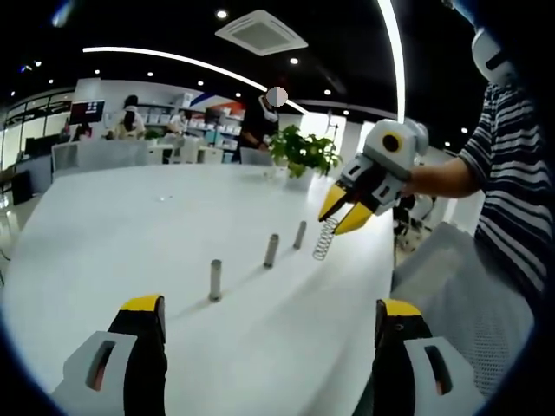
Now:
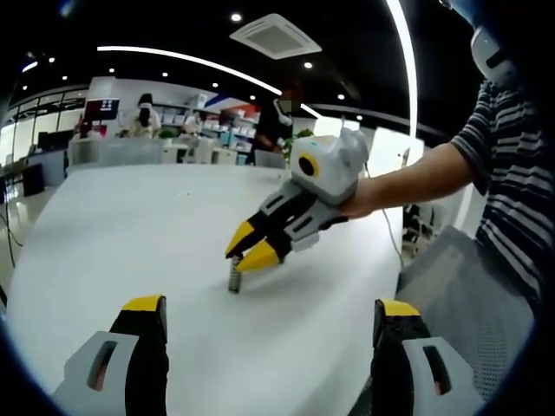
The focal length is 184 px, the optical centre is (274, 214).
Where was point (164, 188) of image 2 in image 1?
[149, 191]
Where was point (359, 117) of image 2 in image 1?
[346, 112]
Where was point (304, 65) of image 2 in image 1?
[290, 61]
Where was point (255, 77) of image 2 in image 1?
[240, 74]
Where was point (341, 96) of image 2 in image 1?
[327, 91]
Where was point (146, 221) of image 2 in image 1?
[131, 227]
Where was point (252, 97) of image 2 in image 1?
[238, 94]
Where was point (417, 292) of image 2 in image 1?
[412, 290]
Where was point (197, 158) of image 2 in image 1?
[182, 157]
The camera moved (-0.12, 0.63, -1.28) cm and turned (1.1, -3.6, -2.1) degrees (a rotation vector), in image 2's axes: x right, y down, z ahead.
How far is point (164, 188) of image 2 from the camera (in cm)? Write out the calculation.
Match in image 1: (149, 191)
Lens distortion: too large to triangulate
Depth ≈ 53.8 cm
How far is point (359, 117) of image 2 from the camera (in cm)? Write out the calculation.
Match in image 1: (346, 112)
Lens distortion: too large to triangulate
Depth ≈ 436.4 cm
